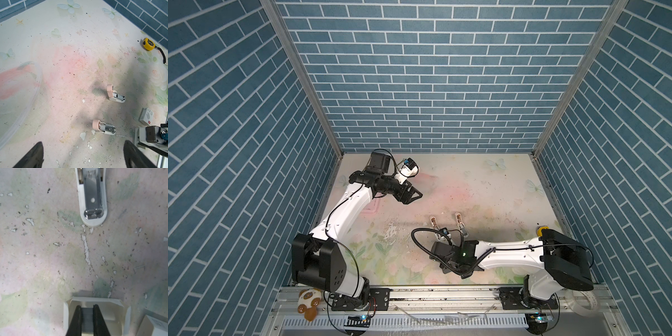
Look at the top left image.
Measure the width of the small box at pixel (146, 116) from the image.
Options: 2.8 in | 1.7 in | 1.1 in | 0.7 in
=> 1.7 in
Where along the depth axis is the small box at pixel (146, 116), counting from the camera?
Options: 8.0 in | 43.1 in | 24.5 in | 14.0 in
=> 14.0 in
